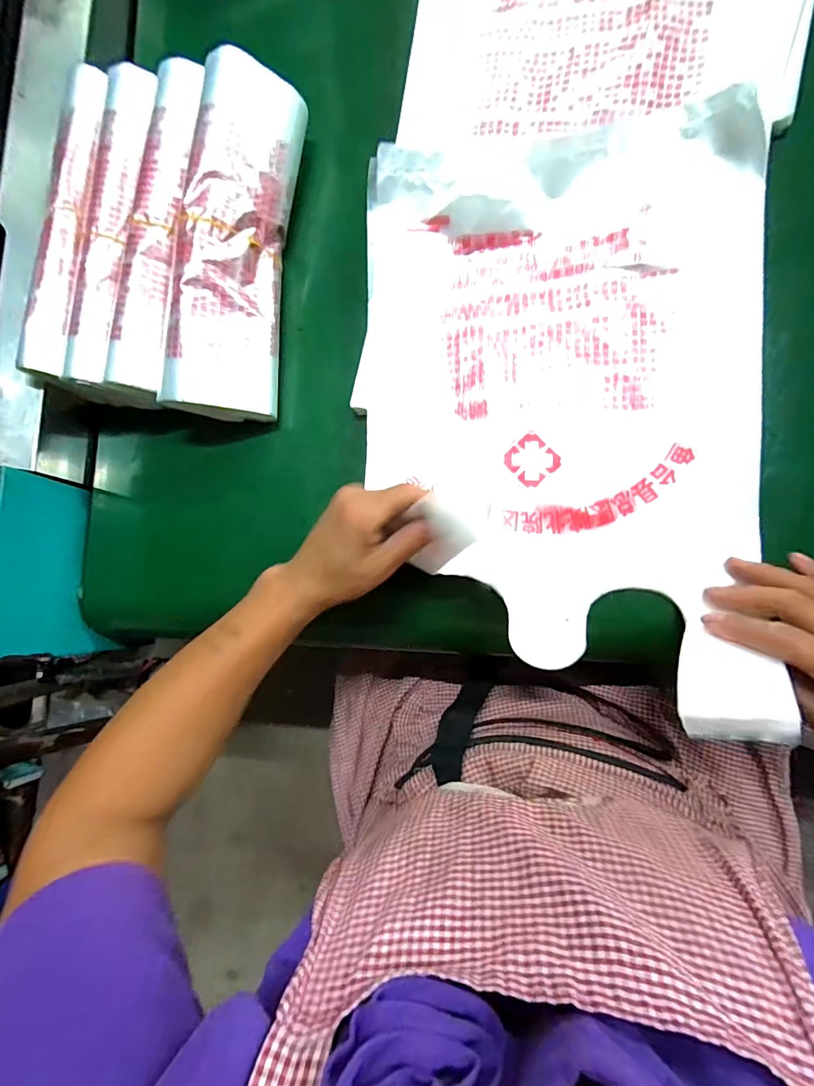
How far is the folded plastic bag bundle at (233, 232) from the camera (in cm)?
42.1
